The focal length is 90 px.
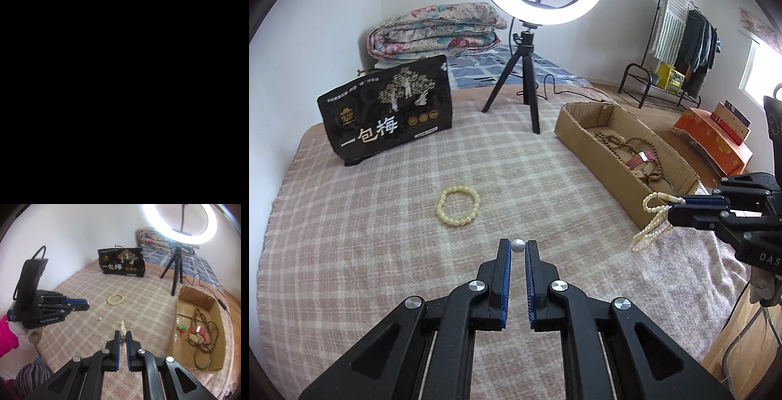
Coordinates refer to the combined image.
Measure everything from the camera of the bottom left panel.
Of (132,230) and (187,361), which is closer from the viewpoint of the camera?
(187,361)

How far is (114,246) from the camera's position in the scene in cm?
74.7

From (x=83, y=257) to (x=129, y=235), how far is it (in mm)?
663

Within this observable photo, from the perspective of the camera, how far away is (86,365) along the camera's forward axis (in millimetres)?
60

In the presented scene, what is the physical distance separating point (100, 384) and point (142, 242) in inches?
50.67

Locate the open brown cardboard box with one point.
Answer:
[177,318]

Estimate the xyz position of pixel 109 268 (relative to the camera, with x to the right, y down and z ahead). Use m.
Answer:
(-0.063, -0.213, 0.460)

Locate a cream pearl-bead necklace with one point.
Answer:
(123, 332)

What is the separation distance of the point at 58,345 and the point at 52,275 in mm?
443

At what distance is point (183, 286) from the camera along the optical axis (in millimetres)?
263

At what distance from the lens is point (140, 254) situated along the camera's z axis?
13.97 inches

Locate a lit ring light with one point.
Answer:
(187, 222)

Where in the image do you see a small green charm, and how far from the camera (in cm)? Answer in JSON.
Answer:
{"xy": [183, 327], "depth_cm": 22.5}

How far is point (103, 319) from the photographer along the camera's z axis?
28.9 centimetres

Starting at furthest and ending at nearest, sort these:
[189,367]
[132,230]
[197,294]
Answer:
[132,230], [197,294], [189,367]

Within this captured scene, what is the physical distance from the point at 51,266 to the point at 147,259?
68.0cm

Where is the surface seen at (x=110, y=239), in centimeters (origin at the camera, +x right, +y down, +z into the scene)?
(-9.9, -62.0, 66.5)

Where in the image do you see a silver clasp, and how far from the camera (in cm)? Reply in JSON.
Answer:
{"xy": [199, 329], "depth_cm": 15.7}

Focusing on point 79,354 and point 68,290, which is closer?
point 79,354

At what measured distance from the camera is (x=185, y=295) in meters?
0.28

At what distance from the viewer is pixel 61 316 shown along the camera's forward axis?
0.13 metres

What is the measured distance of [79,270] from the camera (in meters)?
0.58
